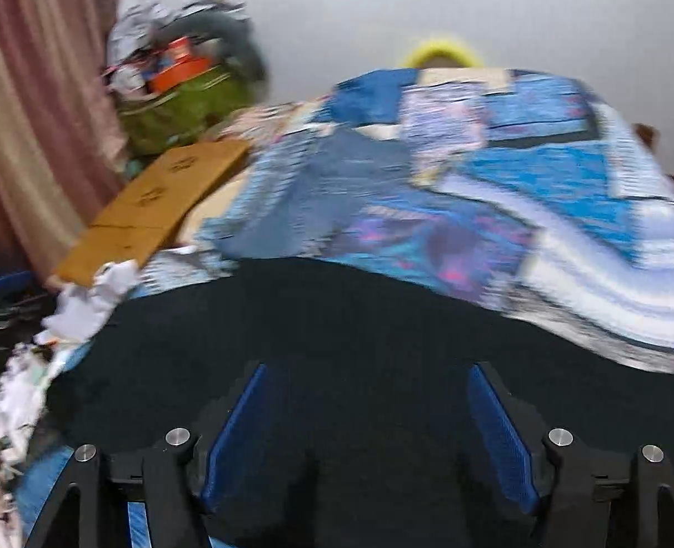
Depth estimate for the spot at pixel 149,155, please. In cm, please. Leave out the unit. 158.1
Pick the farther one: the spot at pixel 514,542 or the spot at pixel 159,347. spot at pixel 159,347
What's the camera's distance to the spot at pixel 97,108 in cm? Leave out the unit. 133.2
